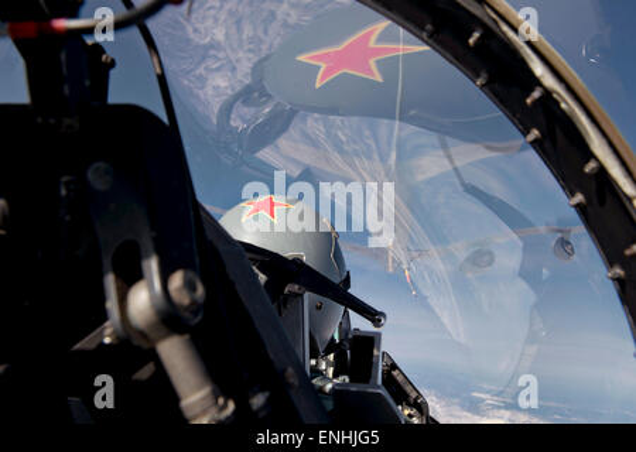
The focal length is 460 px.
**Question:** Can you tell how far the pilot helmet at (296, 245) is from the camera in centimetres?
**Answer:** Roughly 83.2 centimeters from the viewpoint.

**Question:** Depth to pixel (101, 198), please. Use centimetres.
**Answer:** It's 29.3 centimeters away.

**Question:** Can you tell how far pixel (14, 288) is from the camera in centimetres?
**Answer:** Maybe 30.5 centimeters.

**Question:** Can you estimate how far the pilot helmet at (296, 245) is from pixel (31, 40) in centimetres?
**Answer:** Around 58.6 centimeters.

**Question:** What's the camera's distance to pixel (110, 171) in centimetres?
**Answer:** 29.4 centimeters.

